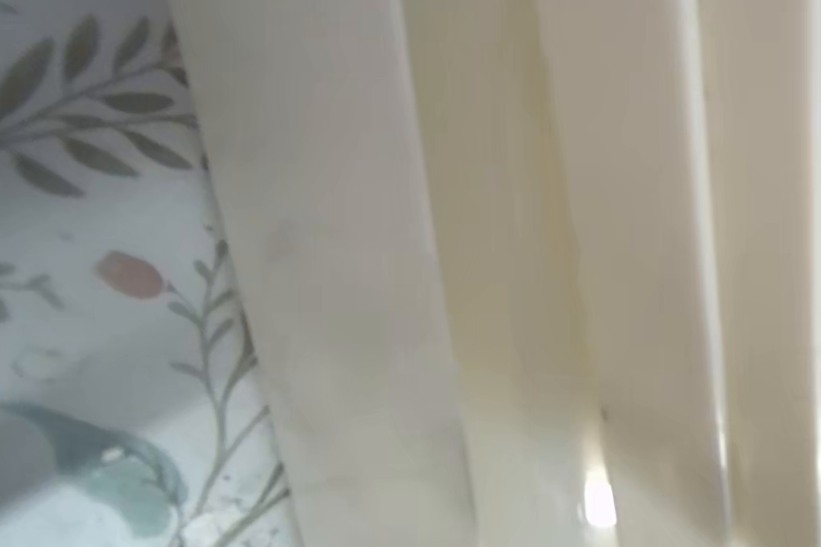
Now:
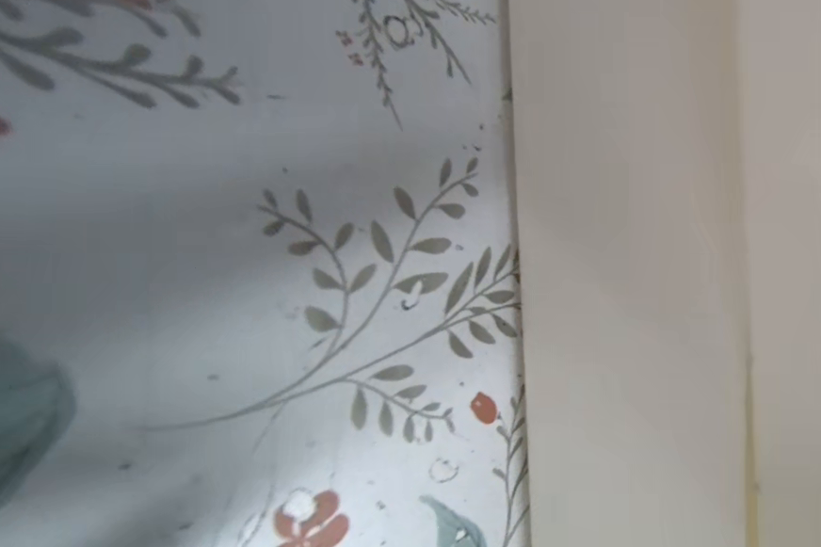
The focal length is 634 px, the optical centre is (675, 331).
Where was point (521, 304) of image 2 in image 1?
[194, 118]
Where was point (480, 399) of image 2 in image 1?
[118, 261]
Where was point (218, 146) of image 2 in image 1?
out of view
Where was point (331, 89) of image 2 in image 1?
out of view
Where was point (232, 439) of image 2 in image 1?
out of view
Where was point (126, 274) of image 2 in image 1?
out of view
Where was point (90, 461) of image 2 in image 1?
out of view
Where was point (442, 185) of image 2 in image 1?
out of view
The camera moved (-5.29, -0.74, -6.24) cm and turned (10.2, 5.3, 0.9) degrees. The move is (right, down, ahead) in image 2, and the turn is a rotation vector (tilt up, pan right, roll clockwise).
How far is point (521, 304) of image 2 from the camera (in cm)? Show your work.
In image 1: (194, 118)
Lens distortion: small, but non-square pixels can throw off triangulation
Depth ≈ 16.7 cm
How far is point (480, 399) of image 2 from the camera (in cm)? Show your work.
In image 1: (118, 261)
Lens distortion: small
Corrected for the turn = (118, 261) rotated by (-10.2, -5.3, -0.9) degrees = (6, 383)
Disparity in x = 6 − 480 = -474 px
Pixels from centre = 6 − 675 = -669 px
Depth = (focal length × move right − pixels from centre × move ahead) ÷ disparity = (634 × (-5.29) − (-669) × (-6.24)) ÷ (-474) = (-3353.86 − 4174.56) ÷ (-474) = -7528.42 ÷ (-474) = 15.9 cm
